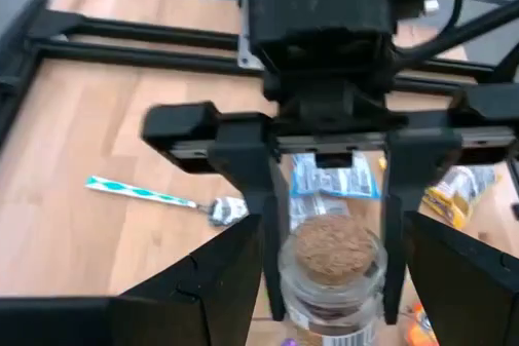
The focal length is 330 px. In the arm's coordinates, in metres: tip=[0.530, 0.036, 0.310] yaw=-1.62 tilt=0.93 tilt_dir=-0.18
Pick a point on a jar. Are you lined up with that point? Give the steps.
Jar: at (330, 264)
Spot straight below the gripper: (324, 231)
Gap right in the picture ~ 0.001 m
Gap up in the picture ~ -0.012 m
Picture right, in the arm's axes = (cos(yaw), sin(yaw)) = (cos(-1.62), sin(-1.62)) = (-0.049, -0.999)
Picture up, in the arm's axes = (-sin(yaw), cos(yaw)) = (0.999, -0.049)
Move = gap right * picture right + gap up * picture up = 0.001 * (-0.049, -0.999) + (-0.012) * (0.999, -0.049) = (-0.012, 0.000) m
Goal = tip + move = (0.530, 0.036) + (-0.012, 0.000) = (0.518, 0.036) m
Length of the move = sqrt((-0.012)**2 + 0.000**2) = 0.012 m
Lined up (within 0.02 m)? 0.012 < 0.02, so yes
